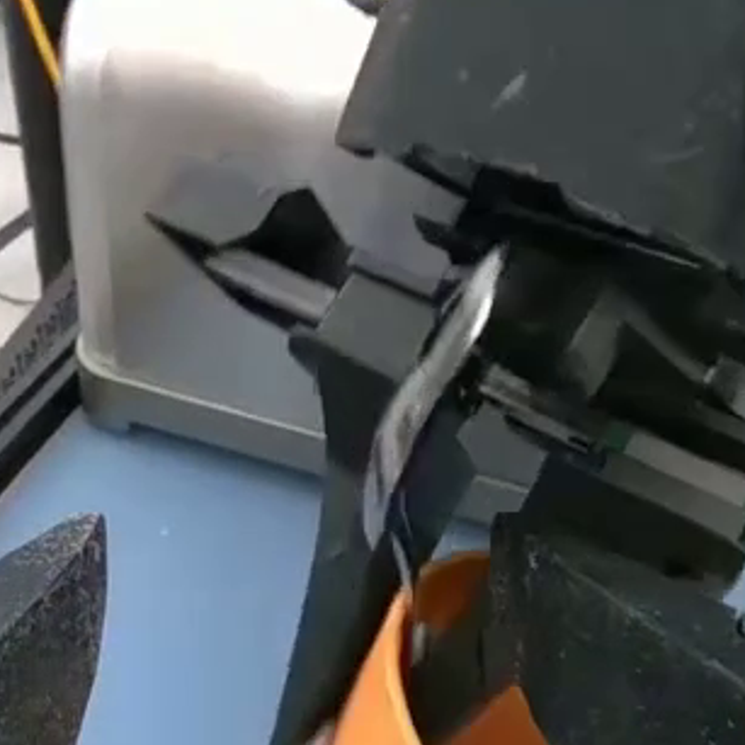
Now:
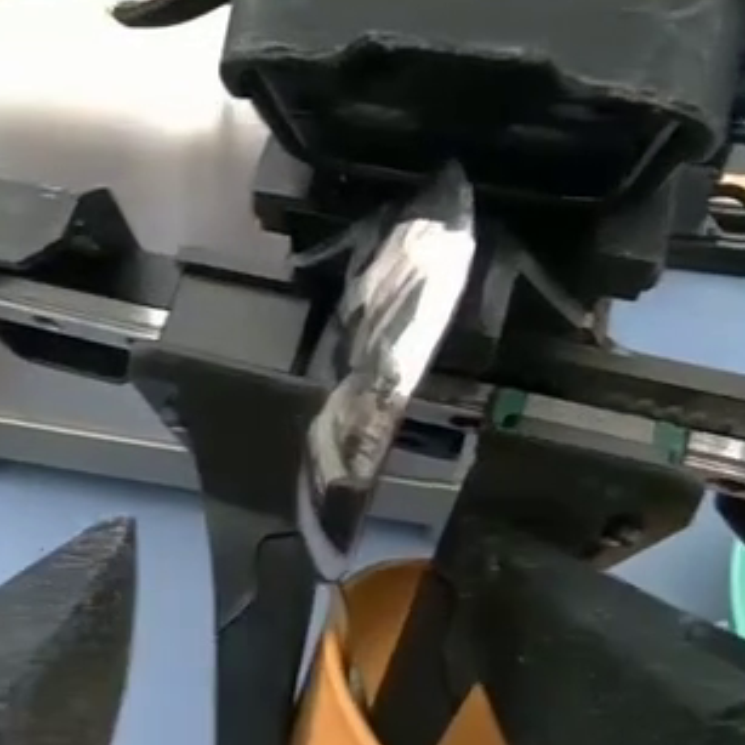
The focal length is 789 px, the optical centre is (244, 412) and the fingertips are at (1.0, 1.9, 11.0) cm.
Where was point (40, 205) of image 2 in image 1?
[249, 197]
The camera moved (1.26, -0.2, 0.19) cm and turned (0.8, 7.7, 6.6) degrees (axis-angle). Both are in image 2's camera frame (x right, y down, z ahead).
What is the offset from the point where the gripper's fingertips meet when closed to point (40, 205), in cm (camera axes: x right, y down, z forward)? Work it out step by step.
Same point in image 1: (249, 197)
Lens distortion: small
Without the rotation = (249, 197) rotated by (-0.8, -7.7, -6.6) degrees = (118, 214)
Shift in x = 118 - 40 = 78 px
Pixels from centre = 118 - 244 = -126 px
Depth = (focal length · move right - pixels from centre · move ahead) / shift = (789 · 1.26 - (-126) · 0.19) / 78 = (994.14 - (-23.94)) / 78 = 1018.08 / 78 = 13.1 cm
Right of the camera = (x - centre x) · depth / focal length = (40 - 244) · 13.1 / 789 = -3.4 cm
Down from the camera = (y - centre y) · depth / focal length = (205 - 412) · 13.1 / 789 = -3.4 cm
From the fingertips = (right, down, depth) - fingertips = (-3.4, -3.4, 13.1) - (1.0, 1.9, 11.0) = (-4.4, -5.3, 2.1) cm
Is that point where the fingertips would close? no
